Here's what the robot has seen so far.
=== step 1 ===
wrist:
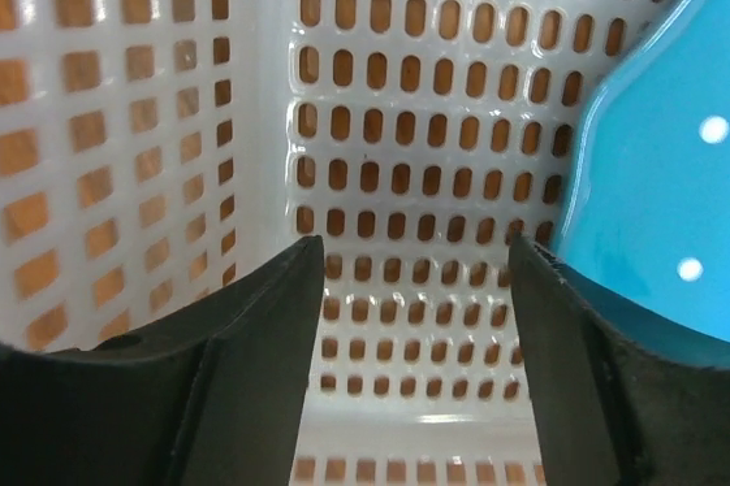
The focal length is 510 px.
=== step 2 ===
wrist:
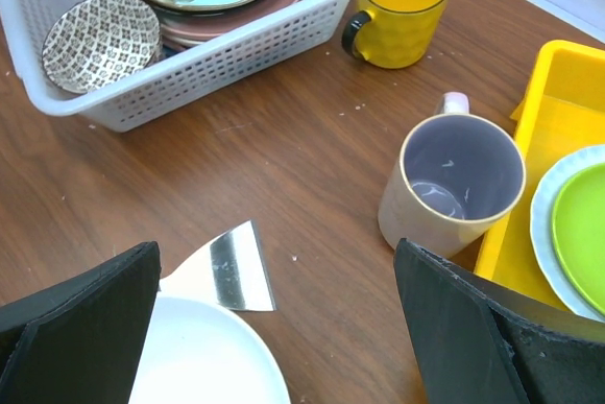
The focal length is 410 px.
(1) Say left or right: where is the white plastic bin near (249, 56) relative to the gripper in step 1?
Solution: left
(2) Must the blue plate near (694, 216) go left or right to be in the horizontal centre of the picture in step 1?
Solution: left
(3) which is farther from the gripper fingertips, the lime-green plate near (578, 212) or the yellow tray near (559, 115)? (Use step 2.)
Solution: the yellow tray
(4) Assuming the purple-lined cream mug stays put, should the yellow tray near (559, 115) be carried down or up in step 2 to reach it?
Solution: down
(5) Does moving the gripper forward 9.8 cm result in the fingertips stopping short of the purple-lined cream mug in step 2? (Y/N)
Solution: Y
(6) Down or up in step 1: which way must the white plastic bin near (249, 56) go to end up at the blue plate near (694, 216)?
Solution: down
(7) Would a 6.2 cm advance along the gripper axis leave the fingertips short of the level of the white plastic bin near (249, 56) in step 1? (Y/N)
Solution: N
